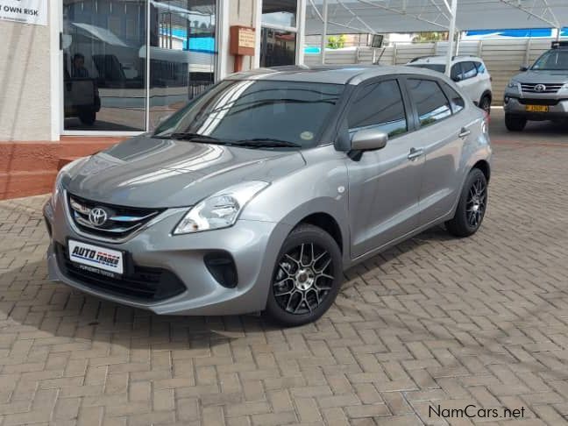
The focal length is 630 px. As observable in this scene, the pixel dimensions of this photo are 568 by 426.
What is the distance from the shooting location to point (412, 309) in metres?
4.45

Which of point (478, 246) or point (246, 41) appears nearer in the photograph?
point (478, 246)

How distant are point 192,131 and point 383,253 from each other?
6.88 feet

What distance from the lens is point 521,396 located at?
331 centimetres

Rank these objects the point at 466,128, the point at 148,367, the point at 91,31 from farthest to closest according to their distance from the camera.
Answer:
the point at 91,31 > the point at 466,128 > the point at 148,367

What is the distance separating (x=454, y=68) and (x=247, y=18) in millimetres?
7933

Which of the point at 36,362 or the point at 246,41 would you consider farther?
the point at 246,41

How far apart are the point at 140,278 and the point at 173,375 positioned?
23.3 inches

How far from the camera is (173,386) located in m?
3.35

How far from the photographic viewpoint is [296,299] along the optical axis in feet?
13.2

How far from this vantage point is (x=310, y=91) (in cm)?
469

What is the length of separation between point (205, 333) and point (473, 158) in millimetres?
3253

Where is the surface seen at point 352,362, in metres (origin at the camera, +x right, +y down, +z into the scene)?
(0.40, 0.87, 3.65)

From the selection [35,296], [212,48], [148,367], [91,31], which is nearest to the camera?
[148,367]

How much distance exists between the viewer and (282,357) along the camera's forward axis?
3.70 meters

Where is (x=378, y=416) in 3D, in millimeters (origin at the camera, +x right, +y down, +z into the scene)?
(464, 1004, 3109)

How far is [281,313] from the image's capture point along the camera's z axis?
392cm

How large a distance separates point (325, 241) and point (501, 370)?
129cm

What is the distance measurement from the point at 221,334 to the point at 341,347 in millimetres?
763

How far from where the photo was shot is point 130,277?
3645mm

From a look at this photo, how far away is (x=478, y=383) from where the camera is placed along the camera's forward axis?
3434mm

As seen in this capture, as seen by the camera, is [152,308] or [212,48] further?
[212,48]

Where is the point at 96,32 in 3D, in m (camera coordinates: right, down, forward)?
(-2.53, -2.43, 8.52)
